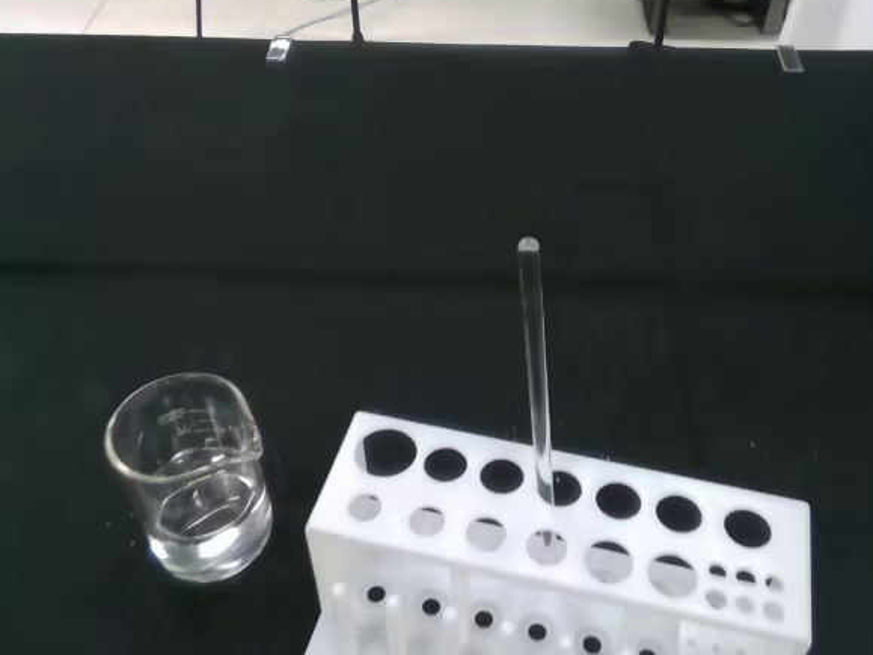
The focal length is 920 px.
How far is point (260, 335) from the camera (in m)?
0.629
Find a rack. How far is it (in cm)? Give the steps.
Location: (560, 551)
Endpoints: (306, 533), (808, 533)
Size in the image = 808 − 306 = 502 px
Actual size ≈ 23.0 cm
Distance = focal length × actual size ÷ size in the image = 920 × 23.0 ÷ 502 = 42.2 cm
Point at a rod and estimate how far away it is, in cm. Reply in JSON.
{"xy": [534, 369], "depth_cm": 37.1}
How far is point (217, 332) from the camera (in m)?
0.631
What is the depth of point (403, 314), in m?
0.645
